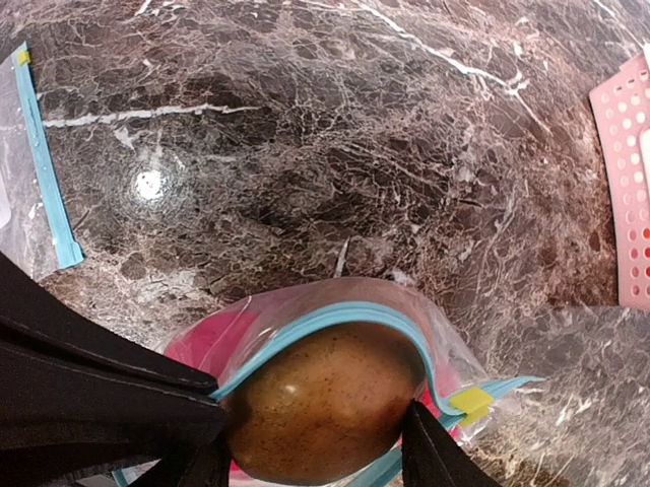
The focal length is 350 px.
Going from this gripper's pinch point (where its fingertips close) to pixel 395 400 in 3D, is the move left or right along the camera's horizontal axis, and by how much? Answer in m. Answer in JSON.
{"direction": "right", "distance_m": 0.020}

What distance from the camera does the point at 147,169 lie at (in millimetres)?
190

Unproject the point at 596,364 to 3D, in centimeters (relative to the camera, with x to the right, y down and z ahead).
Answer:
(23.0, 9.9, 20.9)

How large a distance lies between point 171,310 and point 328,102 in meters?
0.156

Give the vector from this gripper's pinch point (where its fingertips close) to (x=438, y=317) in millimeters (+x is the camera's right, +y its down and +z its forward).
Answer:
(74, -8, 105)

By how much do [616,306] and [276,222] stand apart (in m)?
0.285

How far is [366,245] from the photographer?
0.198m

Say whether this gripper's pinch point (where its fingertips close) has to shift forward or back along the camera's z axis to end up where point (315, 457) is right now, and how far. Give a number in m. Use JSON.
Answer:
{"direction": "back", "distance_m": 0.019}

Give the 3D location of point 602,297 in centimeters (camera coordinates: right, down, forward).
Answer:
(23.3, 4.3, 21.4)

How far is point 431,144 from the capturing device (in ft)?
0.680

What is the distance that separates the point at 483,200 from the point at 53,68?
325 millimetres

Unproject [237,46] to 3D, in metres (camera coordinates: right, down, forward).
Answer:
(-0.052, -0.131, 0.201)

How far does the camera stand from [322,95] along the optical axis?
0.203m

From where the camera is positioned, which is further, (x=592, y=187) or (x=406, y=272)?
(x=592, y=187)

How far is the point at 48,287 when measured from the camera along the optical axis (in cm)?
17.7

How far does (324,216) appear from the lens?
19.7 centimetres

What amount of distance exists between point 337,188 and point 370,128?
44mm

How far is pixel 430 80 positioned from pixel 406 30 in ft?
0.145

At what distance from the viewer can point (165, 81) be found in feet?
0.639

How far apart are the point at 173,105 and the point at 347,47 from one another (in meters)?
0.121

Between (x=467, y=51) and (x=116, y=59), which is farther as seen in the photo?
(x=467, y=51)

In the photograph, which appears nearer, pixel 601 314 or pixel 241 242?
pixel 241 242

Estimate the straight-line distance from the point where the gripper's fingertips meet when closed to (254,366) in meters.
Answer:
0.036

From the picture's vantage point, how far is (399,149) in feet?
0.672

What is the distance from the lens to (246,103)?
0.198 metres
